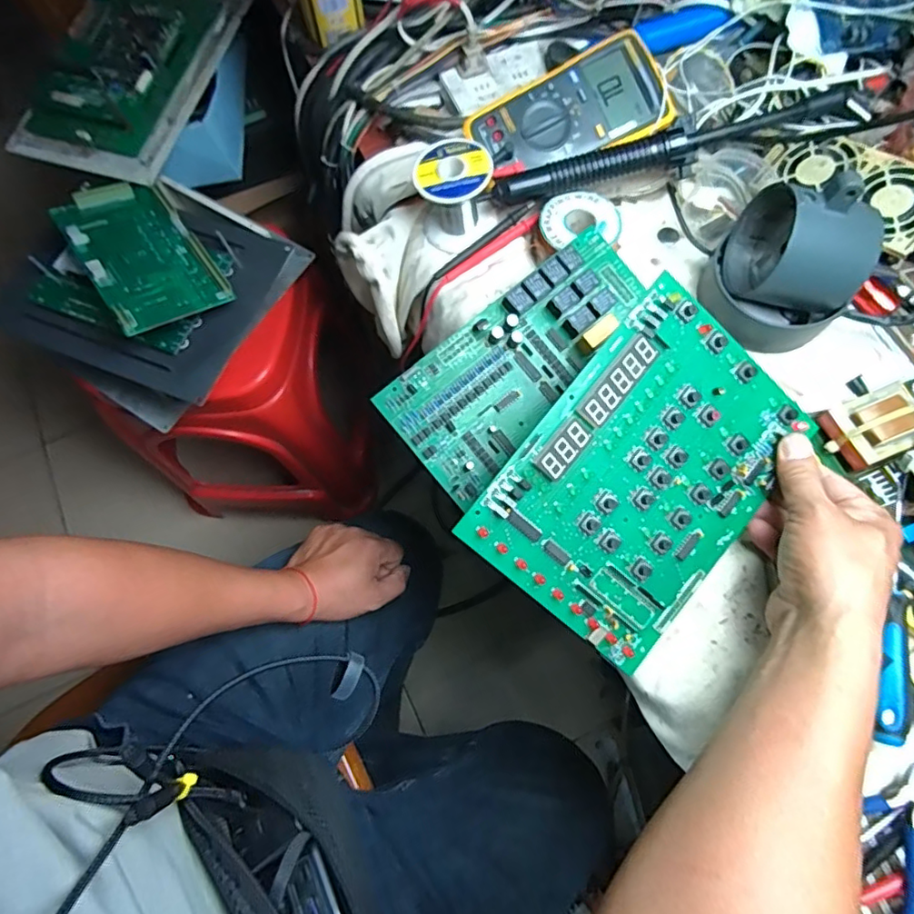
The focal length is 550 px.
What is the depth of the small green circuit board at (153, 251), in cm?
62.2
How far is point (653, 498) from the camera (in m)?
0.355
